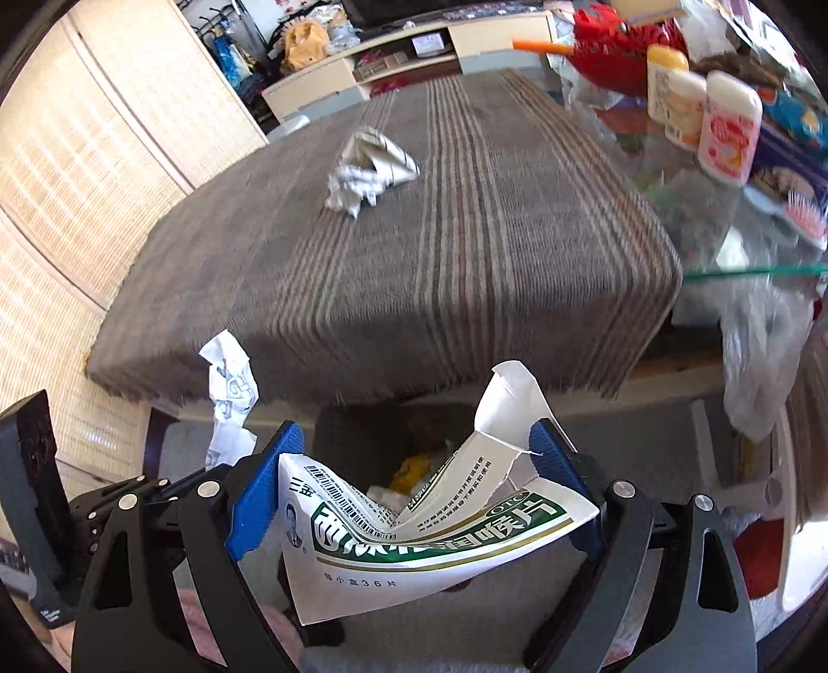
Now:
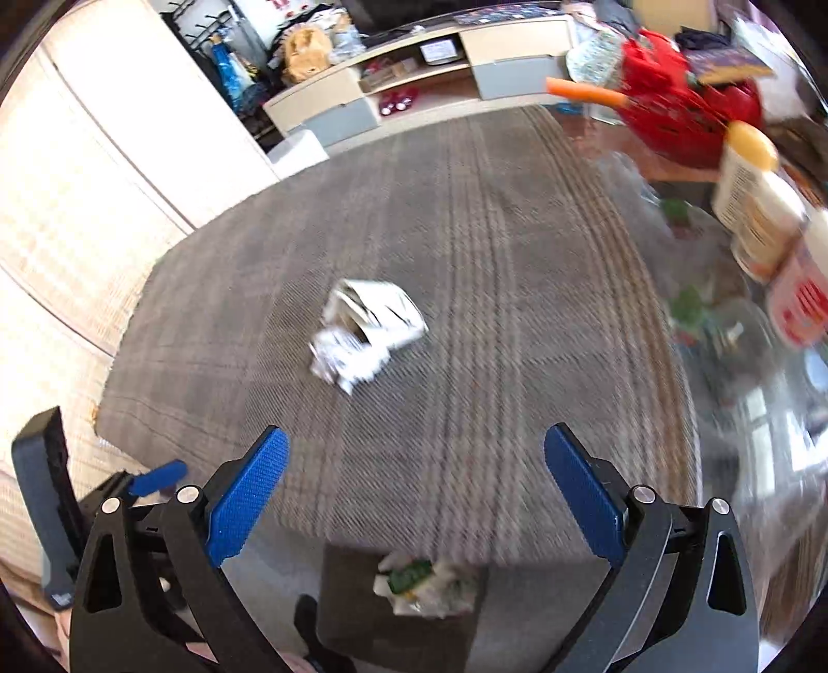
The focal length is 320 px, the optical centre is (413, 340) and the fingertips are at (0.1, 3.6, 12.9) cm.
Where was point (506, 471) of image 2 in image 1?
[492, 232]
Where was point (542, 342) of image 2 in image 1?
[510, 168]
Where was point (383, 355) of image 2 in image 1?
[386, 182]
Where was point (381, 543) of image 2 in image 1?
[381, 308]
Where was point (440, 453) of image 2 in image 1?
[434, 231]
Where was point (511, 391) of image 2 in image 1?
[488, 192]
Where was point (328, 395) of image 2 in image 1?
[337, 222]
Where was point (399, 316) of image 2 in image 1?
[399, 154]
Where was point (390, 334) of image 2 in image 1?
[393, 168]
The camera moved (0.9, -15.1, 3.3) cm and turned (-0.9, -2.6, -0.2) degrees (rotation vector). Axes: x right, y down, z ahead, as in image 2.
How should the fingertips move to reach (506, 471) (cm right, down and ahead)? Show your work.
In image 1: (492, 232)
Lens distortion: too large to triangulate
Depth by eye ≈ 16.7 cm
Right of the camera ≈ 5.3 cm
Down from the camera ≈ 7.5 cm
Offset = (right, down, depth) − fingertips = (5.3, 7.5, 16.7) − (0.1, 3.6, 12.9) = (5.2, 3.9, 3.8) cm
Would the fingertips close on that exact spot? no
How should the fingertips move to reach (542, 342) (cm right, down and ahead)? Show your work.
In image 1: (510, 168)
Lens distortion: too large to triangulate
Depth by eye ≈ 19.6 cm
Right of the camera ≈ 8.4 cm
Down from the camera ≈ 0.1 cm
Offset = (right, down, depth) − fingertips = (8.4, 0.1, 19.6) − (0.1, 3.6, 12.9) = (8.3, -3.5, 6.7) cm
Would the fingertips close on that exact spot? no
